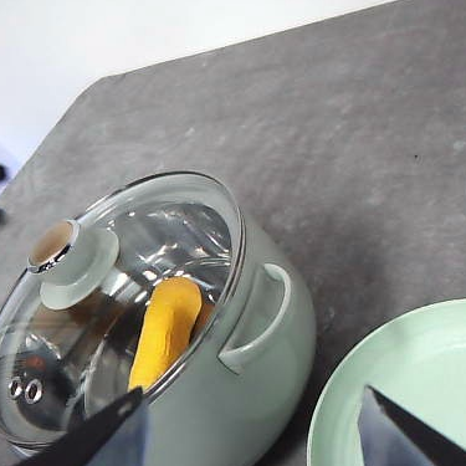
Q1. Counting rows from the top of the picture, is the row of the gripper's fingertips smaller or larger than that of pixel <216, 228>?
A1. The row number is larger for the gripper's fingertips.

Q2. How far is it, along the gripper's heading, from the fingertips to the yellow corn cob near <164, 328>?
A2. Close to 29.0 cm.

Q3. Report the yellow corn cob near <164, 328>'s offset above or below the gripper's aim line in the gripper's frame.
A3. The gripper should go 11.6 cm down.

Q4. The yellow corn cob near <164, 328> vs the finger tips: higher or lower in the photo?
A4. In the photo, the yellow corn cob near <164, 328> appears higher than the finger tips.

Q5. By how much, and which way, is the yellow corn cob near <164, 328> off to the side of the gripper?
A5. Roughly 7.1 cm left.

